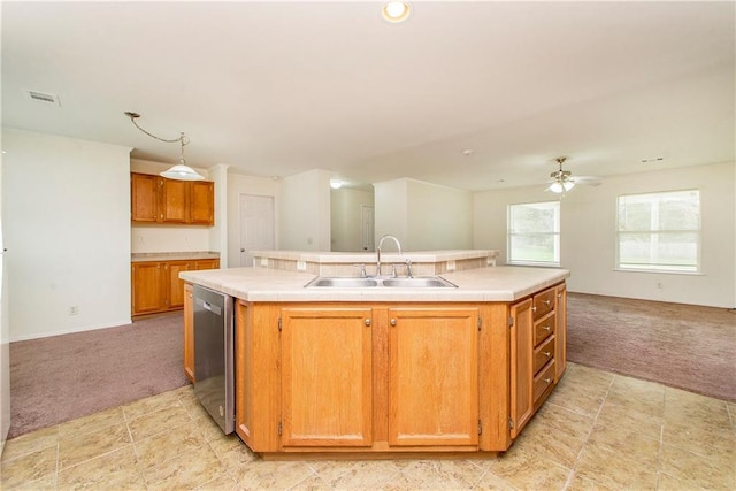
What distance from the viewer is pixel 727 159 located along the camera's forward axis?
475cm

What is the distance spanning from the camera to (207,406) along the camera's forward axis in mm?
1977

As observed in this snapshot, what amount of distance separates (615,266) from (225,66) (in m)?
7.21

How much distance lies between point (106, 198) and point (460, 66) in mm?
4555

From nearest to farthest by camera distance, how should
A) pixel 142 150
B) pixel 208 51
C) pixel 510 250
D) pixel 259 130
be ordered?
pixel 208 51
pixel 259 130
pixel 142 150
pixel 510 250

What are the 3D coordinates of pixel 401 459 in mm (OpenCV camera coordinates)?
(182, 1147, 1637)

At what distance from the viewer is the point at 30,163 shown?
140 inches

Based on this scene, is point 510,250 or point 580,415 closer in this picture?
point 580,415

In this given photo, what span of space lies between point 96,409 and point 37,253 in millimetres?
2732

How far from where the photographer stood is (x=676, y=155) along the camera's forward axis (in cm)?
453

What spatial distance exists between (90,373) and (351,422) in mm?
2597

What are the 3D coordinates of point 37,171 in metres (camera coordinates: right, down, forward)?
(-3.90, -0.87, 3.60)

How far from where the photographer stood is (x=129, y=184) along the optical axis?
13.8 ft

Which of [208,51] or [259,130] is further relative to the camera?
[259,130]

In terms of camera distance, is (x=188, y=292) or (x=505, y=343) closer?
(x=505, y=343)

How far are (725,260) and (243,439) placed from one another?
7.31 metres

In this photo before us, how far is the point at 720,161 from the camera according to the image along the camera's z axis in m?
4.88

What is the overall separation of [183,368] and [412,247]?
15.0 feet

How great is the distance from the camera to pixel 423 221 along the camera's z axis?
265 inches

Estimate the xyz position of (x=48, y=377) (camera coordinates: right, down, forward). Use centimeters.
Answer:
(-270, 112, 258)

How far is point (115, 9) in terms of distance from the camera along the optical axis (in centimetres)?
167

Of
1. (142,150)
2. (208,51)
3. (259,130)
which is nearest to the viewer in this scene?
(208,51)

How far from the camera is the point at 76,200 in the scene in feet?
12.6
